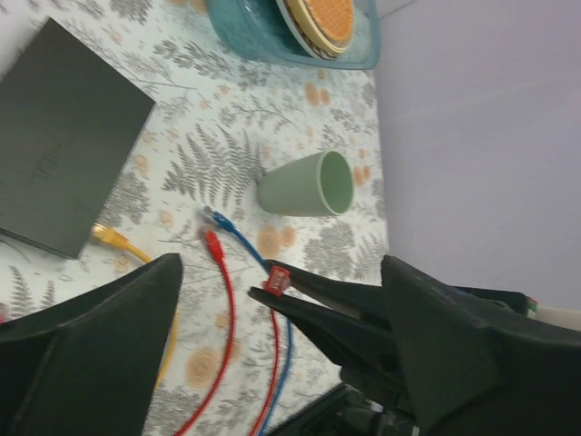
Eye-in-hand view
End to end, the green cup spans about 11.9 cm.
The green cup is approximately 6.8 cm in width.
